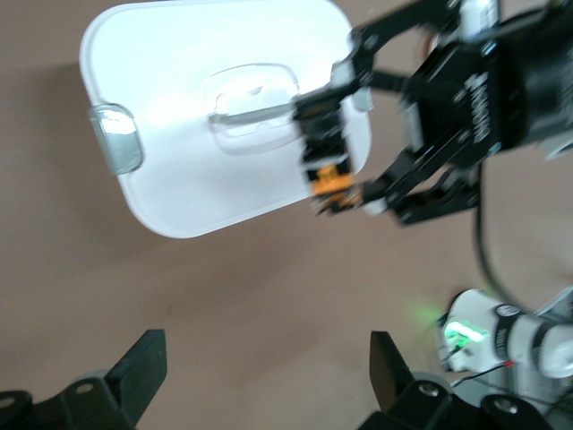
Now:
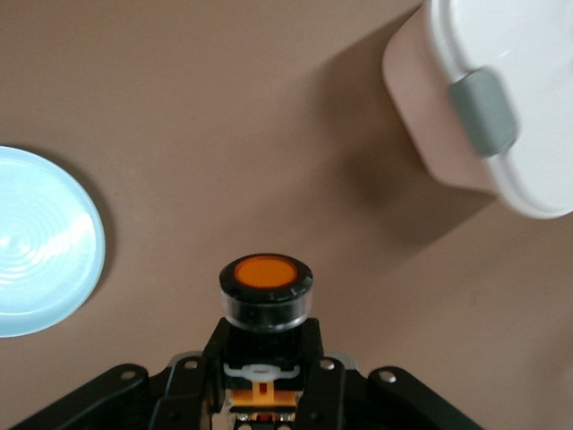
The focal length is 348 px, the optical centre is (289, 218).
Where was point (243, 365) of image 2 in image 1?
moved
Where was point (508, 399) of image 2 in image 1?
[188, 405]
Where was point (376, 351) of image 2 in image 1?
[53, 343]
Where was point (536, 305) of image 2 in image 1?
[228, 325]
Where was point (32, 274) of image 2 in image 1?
out of view
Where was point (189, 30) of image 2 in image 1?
out of view
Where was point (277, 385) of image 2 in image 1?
moved
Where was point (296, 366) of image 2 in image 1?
moved
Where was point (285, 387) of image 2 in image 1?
moved
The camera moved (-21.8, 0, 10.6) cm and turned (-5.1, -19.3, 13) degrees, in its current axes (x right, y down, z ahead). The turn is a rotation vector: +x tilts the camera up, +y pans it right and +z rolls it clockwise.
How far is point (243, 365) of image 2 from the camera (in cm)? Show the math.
Match in image 1: it moved, so can't triangulate
Depth ~ 12.8 cm
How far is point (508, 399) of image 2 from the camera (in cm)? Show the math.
Match in image 1: (188, 405)
Lens distortion: small
Without the rotation = (188, 405) rotated by (5.1, 19.3, -13) degrees = (347, 367)
Parallax in x = 347 - 508 = -161 px
Pixels from centre = 347 - 289 = 58 px
Depth = (focal length * move right - pixels from centre * move ahead) / parallax = (348 * (-21.8) - 58 * 10.6) / (-161) = (-7586.4 - 614.8) / (-161) = -8201.2 / (-161) = 50.9 cm
